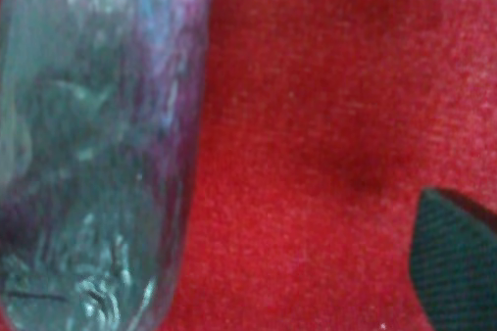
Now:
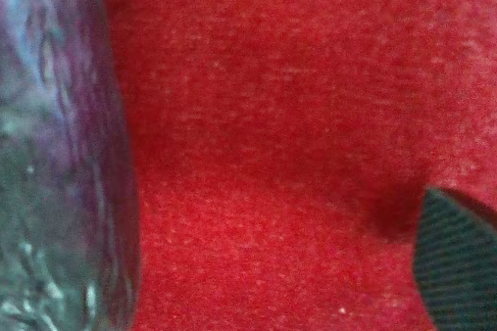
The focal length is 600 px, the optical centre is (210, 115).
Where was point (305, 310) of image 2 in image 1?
[348, 326]
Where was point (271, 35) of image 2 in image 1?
[340, 74]
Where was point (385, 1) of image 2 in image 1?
[444, 51]
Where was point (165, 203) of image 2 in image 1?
[231, 215]
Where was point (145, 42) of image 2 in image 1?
[230, 72]
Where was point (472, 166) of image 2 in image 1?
out of view
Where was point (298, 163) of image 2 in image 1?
[354, 188]
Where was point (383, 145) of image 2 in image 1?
[433, 177]
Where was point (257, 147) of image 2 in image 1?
[319, 171]
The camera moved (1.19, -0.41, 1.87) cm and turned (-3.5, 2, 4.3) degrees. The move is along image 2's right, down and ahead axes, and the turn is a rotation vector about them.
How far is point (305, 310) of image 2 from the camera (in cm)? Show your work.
In image 1: (348, 326)
Lens distortion: small
Without the rotation = (348, 326) rotated by (3.5, -2, -4.3) degrees = (337, 274)
Parallax in y = 274 - 310 = -36 px
Pixels from centre = 274 - 115 = 159 px
Depth = (focal length · move down - pixels from centre · move ahead) / parallax = (600 · (-0.41) - 159 · 1.87) / (-36) = (-246 - 297.33) / (-36) = -543.33 / (-36) = 15.1 cm
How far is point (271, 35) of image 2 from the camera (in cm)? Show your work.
In image 1: (340, 74)
Lens distortion: small
Without the rotation = (340, 74) rotated by (3.5, -2, -4.3) degrees = (314, 29)
Parallax in x = 314 - 271 = 43 px
Pixels from centre = 314 - 210 = 104 px
Depth = (focal length · move right - pixels from centre · move ahead) / parallax = (600 · 1.19 - 104 · 1.87) / 43 = (714 - 194.48) / 43 = 519.52 / 43 = 12.1 cm
